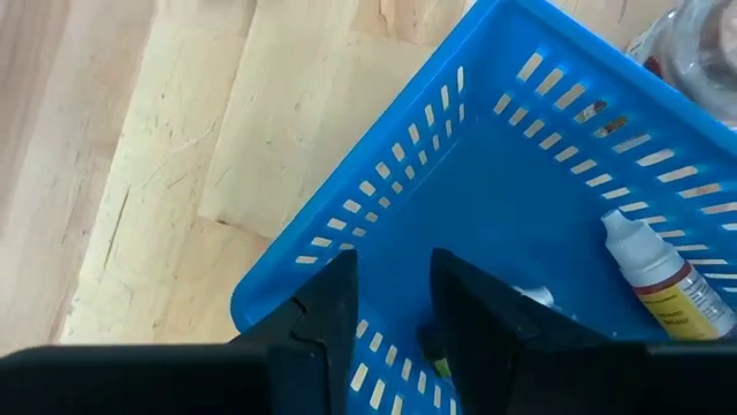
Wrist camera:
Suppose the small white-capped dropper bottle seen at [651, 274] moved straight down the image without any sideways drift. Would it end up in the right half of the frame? yes
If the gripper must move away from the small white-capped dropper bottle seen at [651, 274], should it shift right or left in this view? left
